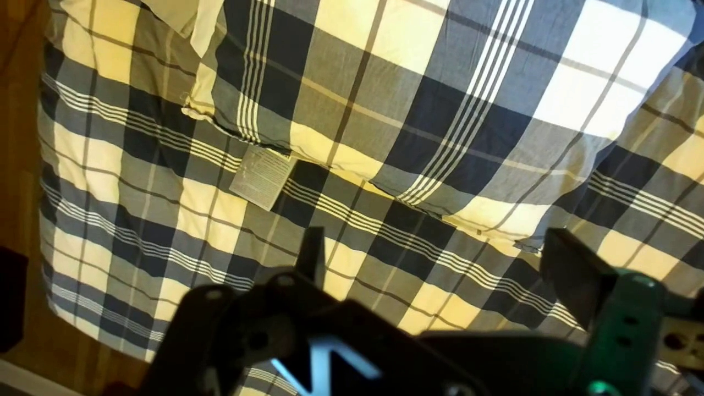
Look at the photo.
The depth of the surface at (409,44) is 50.2cm.
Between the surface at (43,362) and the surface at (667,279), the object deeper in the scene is the surface at (43,362).
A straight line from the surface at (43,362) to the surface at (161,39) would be 260.0cm long.
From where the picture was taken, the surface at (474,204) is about 62.2cm away.
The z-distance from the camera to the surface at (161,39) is 77.0cm.
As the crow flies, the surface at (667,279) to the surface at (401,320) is 58.9cm.
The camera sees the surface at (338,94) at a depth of 56.0cm.
